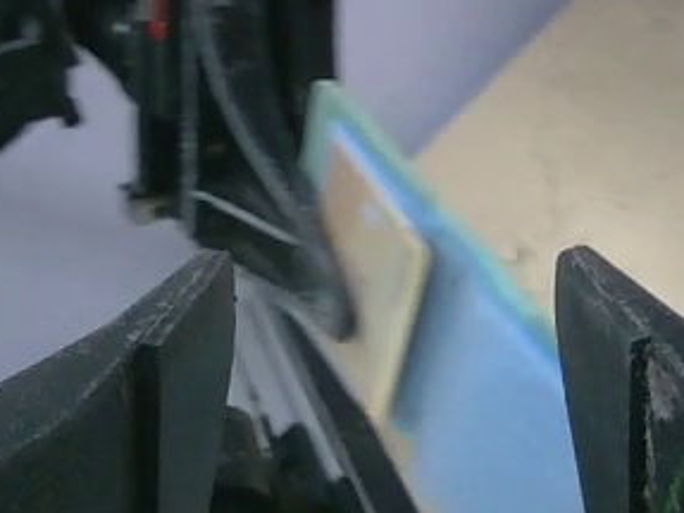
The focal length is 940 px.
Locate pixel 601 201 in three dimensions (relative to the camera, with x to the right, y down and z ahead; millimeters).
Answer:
(188, -40, 667)

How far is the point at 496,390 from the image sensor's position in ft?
0.86

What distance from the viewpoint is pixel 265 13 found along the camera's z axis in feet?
1.02

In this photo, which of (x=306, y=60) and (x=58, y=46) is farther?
(x=58, y=46)

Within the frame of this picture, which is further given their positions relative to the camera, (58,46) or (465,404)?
(58,46)

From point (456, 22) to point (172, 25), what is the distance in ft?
1.83

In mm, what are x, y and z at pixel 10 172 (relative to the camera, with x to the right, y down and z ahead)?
(-266, -68, 767)

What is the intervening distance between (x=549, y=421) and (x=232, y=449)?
372mm

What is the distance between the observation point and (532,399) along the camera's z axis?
9.95 inches

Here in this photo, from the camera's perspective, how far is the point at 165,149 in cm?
33.3

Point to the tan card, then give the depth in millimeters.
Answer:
(380, 277), 283 millimeters

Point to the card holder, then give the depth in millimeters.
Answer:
(501, 404), 263 millimeters

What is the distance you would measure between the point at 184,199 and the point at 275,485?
32.1cm

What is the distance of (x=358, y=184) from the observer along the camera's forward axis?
0.918ft

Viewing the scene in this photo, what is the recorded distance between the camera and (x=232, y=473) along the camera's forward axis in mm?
580

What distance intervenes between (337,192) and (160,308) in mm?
179

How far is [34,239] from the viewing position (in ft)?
2.64

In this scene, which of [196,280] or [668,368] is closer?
[668,368]

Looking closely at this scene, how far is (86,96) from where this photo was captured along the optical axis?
0.75 metres
